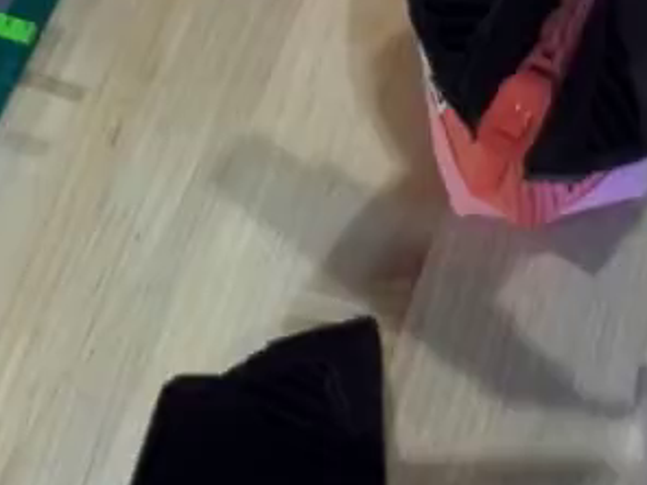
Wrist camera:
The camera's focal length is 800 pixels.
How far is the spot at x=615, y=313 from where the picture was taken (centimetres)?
29.4 cm
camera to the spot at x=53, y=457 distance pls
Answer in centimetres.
30.8 cm
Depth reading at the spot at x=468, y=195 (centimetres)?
29.9 cm
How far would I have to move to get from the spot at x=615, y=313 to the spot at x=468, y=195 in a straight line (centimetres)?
7.1 cm
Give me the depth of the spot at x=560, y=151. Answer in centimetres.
22.4 cm
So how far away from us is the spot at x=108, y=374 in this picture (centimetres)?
31.6 cm
